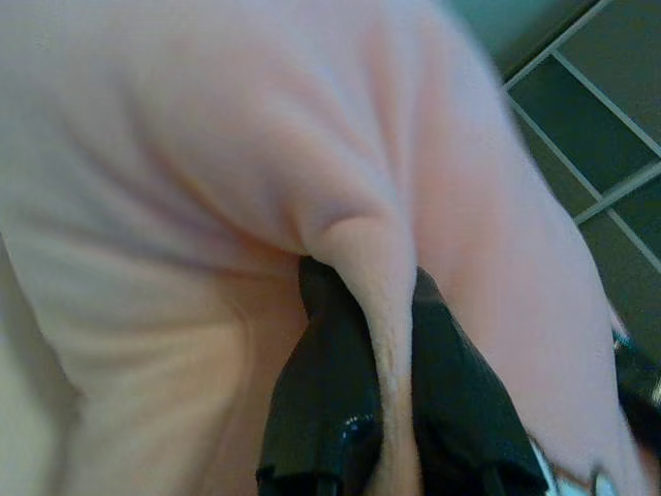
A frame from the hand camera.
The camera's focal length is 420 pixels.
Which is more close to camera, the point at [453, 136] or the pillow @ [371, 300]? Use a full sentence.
Comparing how far the point at [453, 136] and the pillow @ [371, 300] are from the camera, the nearer is the pillow @ [371, 300].
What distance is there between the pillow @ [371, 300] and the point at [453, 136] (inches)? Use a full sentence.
Measured point to point, the pillow @ [371, 300] and the point at [453, 136] are 2.5 inches apart.
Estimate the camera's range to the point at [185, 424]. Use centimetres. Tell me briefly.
The point at [185, 424] sits 10.0 centimetres from the camera.
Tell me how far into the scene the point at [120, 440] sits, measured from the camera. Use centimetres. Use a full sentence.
The distance from the camera to the point at [120, 440] is 10.3 centimetres.
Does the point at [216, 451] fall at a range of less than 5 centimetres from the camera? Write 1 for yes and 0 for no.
0
